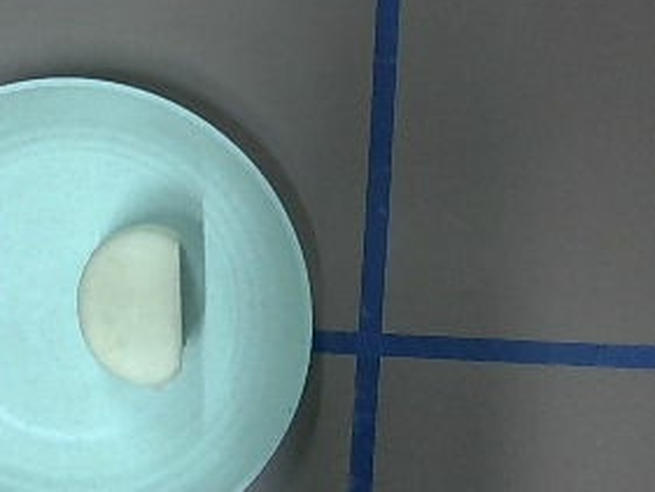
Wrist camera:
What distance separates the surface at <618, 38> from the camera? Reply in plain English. Close to 47.2 cm.
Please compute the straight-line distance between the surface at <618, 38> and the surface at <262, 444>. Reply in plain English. It's about 23.0 cm.
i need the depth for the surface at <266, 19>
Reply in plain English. Close to 45.7 cm.
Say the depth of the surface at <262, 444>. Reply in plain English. It's roughly 45.6 cm from the lens.
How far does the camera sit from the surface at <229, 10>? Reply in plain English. 45.5 cm, roughly.
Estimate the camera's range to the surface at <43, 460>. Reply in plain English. Maybe 46.6 cm.
